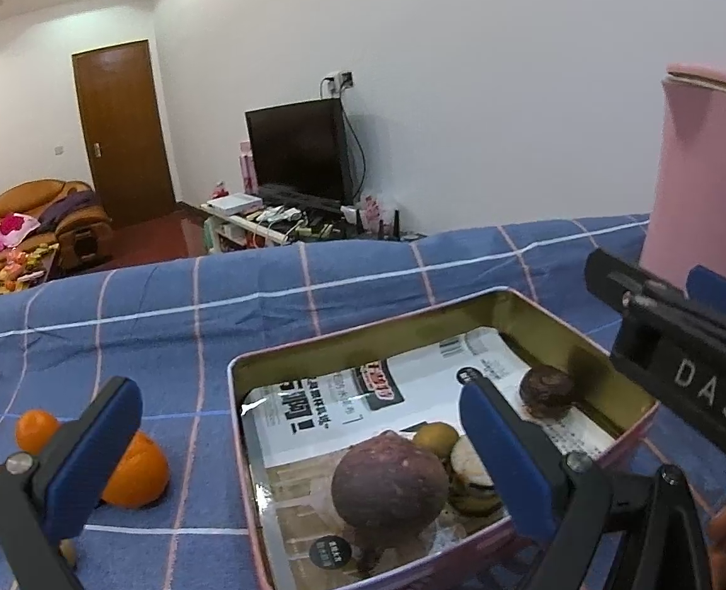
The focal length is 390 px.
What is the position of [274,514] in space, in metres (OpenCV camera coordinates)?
(-0.040, 0.111, 0.168)

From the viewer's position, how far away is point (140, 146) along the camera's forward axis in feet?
11.386

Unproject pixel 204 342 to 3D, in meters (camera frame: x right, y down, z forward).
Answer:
(-0.117, 0.037, 0.269)

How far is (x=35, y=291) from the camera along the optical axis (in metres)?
0.277

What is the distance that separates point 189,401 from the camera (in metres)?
0.243

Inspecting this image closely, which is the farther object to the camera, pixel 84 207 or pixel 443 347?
pixel 84 207

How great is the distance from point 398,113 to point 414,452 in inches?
56.15

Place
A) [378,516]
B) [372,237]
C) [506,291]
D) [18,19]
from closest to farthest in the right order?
1. [378,516]
2. [506,291]
3. [372,237]
4. [18,19]

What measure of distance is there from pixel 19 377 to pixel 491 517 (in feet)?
1.228

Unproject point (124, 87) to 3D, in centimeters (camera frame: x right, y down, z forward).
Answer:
(-248.6, -223.8, 311.0)

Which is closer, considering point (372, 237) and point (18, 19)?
point (372, 237)

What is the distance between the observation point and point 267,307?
283 millimetres

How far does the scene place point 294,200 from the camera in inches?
70.50

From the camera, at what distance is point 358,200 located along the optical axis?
1.681 meters

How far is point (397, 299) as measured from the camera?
29.4cm

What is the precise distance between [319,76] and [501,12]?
3.204ft

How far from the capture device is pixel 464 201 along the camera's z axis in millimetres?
1294

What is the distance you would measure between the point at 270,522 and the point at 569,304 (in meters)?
0.282

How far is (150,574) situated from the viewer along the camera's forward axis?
0.416 ft

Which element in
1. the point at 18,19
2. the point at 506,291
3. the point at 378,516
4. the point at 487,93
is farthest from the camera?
the point at 18,19

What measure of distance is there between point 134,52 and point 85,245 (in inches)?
92.08

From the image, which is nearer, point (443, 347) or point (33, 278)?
point (443, 347)

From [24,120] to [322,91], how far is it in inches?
134.48
